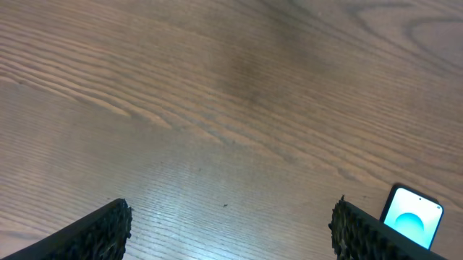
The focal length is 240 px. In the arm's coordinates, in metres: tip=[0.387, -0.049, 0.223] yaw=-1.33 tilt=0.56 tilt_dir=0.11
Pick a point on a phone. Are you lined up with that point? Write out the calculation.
Phone: pixel (412, 214)
Where the gripper would land: (218, 171)
Error right in the image ~ 0.269 m
Error up in the image ~ -0.059 m
Image right, in the arm's axes = (cos(yaw), sin(yaw)) = (cos(-1.33), sin(-1.33)) = (0.238, -0.971)
Image up, in the arm's axes = (-sin(yaw), cos(yaw)) = (0.971, 0.238)
Move = error right * image right + error up * image up = 0.269 * (0.238, -0.971) + (-0.059) * (0.971, 0.238) = (0.007, -0.275) m
Goal = tip + move = (0.387, -0.049) + (0.007, -0.275) = (0.394, -0.324) m
Length of the move = sqrt(0.007**2 + (-0.275)**2) = 0.275 m
Lined up (within 0.02 m)? 0.275 >= 0.02, so no
